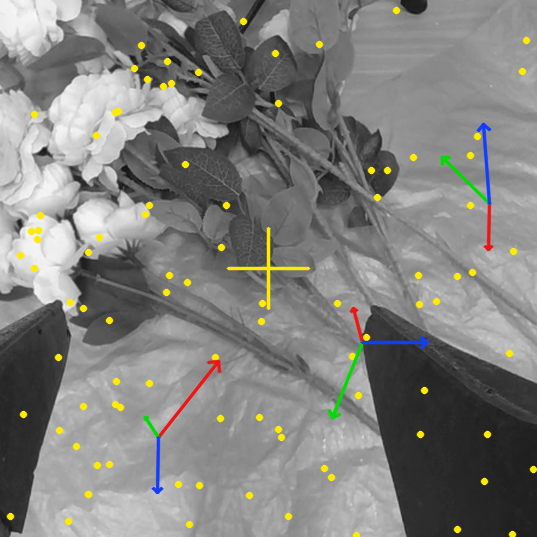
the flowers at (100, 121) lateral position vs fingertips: left: 0.069 m
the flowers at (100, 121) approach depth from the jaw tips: 0.167 m
